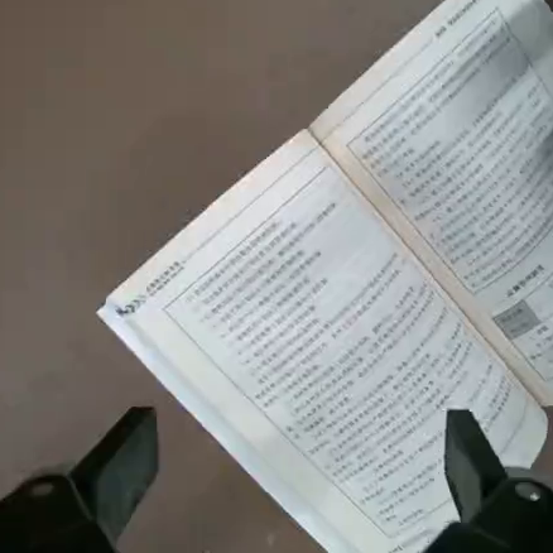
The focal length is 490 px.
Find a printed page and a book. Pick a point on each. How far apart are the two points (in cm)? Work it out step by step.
Printed page: pixel (287, 318), depth ~ 26.2 cm
Book: pixel (447, 246), depth ~ 29.0 cm
Offset across the image ~ 10.0 cm
Depth offset = 29.0 - 26.2 = 2.8 cm
Straight-line distance = sqrt(offset across the image**2 + depth offset**2) = sqrt(10.0**2 + 2.8**2) = 10.4 cm
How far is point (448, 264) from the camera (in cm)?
29.4
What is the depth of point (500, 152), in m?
0.28
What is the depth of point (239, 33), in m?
0.28
